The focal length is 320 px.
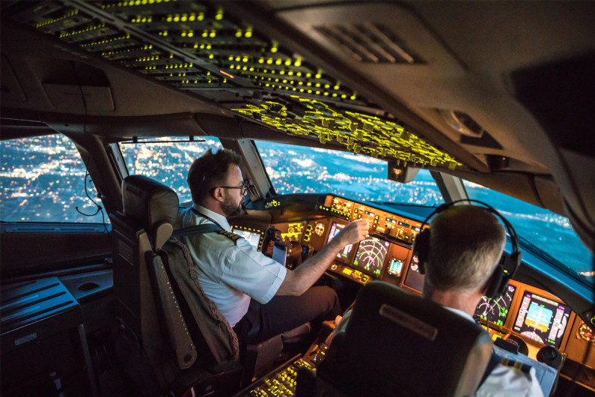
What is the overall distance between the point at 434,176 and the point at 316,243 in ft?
3.78

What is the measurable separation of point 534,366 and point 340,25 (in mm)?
1719

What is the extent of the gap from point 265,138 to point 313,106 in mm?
1398

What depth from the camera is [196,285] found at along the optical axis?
155 centimetres

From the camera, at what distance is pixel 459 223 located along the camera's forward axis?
88 cm

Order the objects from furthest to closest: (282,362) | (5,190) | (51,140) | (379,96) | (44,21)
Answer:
1. (51,140)
2. (5,190)
3. (282,362)
4. (44,21)
5. (379,96)

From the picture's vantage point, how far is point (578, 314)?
63.4 inches

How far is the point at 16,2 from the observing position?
3.64 feet

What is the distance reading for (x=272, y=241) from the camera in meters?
2.56

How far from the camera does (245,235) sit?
9.72 ft

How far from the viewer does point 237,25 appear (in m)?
0.67

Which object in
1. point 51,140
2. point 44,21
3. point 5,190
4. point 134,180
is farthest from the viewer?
point 51,140

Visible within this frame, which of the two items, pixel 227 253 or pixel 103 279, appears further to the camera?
pixel 103 279

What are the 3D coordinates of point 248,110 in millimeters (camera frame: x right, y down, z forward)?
(-276, -498, 1813)

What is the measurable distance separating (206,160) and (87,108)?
60.7 inches

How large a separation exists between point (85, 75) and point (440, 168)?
2.61m

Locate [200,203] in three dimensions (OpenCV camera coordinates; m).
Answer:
(-0.56, 0.03, 1.84)

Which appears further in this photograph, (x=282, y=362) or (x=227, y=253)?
(x=282, y=362)

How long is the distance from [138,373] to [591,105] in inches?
82.6

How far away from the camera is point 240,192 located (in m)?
1.88

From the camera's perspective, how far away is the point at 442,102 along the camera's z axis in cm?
75

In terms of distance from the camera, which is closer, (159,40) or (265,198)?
(159,40)

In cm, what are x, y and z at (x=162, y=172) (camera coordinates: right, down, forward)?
(-139, -27, 331)
